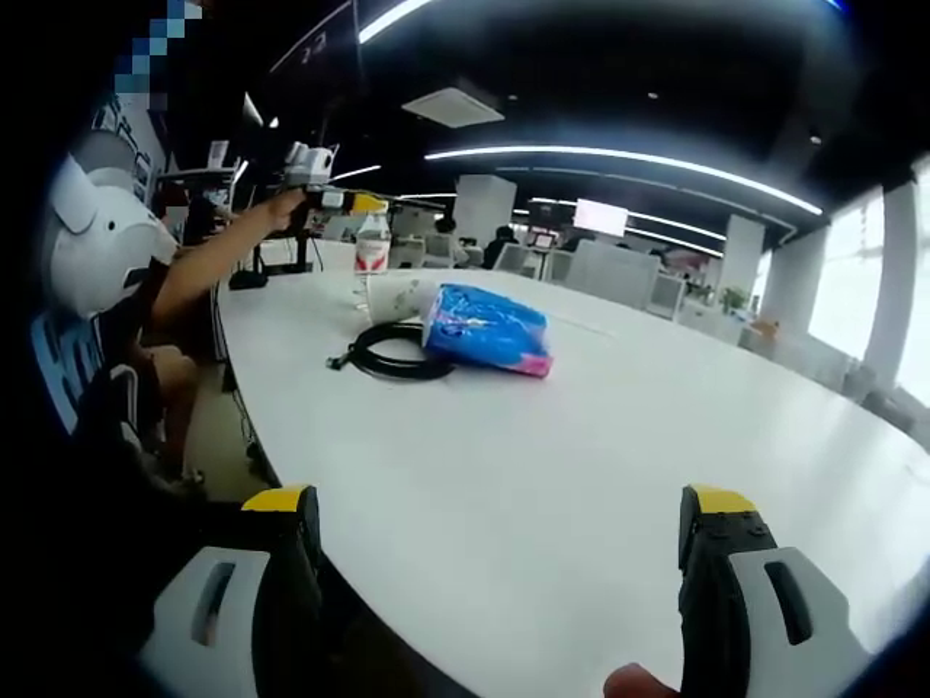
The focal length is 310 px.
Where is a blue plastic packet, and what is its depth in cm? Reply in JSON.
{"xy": [475, 326], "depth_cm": 31.4}
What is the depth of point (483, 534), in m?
0.140
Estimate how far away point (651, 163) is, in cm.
371.5
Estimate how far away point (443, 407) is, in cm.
24.9
